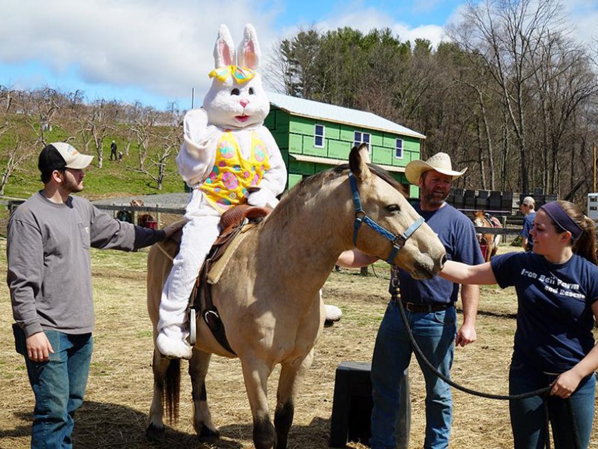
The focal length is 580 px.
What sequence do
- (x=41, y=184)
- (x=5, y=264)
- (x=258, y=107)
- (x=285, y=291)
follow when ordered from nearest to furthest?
(x=285, y=291), (x=258, y=107), (x=5, y=264), (x=41, y=184)

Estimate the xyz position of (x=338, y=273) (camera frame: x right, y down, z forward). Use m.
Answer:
(0.91, 1.14, 13.31)

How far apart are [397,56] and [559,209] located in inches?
1909

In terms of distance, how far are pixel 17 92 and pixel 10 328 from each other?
122 feet

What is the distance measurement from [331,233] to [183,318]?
1234 millimetres

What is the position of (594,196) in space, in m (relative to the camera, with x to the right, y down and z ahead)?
(15.08, -1.42, 29.28)

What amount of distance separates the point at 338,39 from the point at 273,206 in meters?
48.0

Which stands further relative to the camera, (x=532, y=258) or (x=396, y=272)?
(x=396, y=272)

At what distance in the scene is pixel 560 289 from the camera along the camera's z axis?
8.93ft

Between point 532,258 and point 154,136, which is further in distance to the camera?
point 154,136

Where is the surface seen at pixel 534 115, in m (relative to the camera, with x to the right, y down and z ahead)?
(16.94, -7.80, 41.30)

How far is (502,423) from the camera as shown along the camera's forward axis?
15.1ft

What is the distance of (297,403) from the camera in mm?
5110

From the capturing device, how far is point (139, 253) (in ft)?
55.4

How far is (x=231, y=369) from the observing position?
19.8 ft

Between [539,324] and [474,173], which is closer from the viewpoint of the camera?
[539,324]

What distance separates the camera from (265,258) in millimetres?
3484

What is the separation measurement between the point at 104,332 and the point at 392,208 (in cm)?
573

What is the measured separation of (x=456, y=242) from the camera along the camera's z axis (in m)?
3.66

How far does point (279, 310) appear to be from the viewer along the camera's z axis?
11.1 ft

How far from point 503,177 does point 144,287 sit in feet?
118

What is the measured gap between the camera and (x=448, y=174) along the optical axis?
360cm

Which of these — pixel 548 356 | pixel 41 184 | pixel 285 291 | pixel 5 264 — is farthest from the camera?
pixel 41 184
